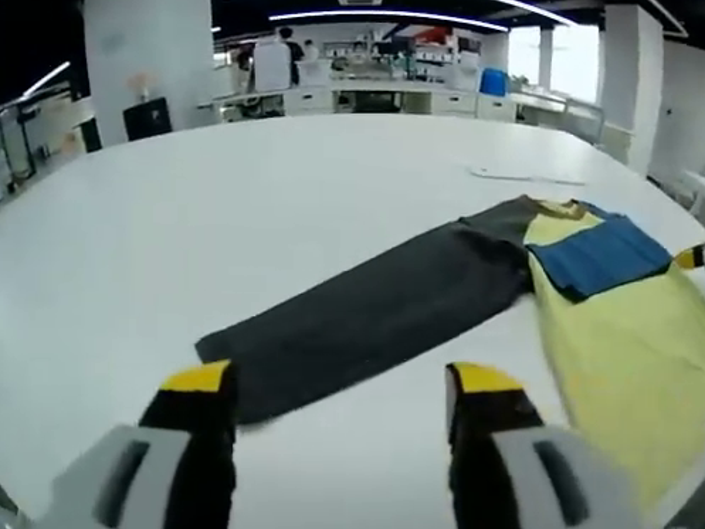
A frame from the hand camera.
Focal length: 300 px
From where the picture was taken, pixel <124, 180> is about 0.567 m away.
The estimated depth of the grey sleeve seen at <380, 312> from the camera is 0.247 m.
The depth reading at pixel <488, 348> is 0.214 m.
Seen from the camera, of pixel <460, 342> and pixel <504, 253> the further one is pixel <504, 253>.
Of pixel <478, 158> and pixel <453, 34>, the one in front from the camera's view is pixel <478, 158>.
